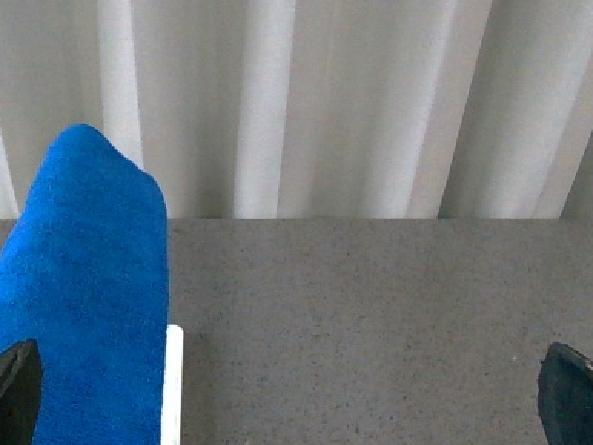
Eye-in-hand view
### Give the 3D distance separating the surface at column 401, row 105 and the surface at column 80, row 88. A rough figure will do.
around 34 centimeters

### What depth does the camera see the surface at column 547, row 51 at? A rough figure will do.
around 67 centimeters

### Pick the farther one: the surface at column 80, row 88 or the surface at column 429, row 408.
the surface at column 80, row 88

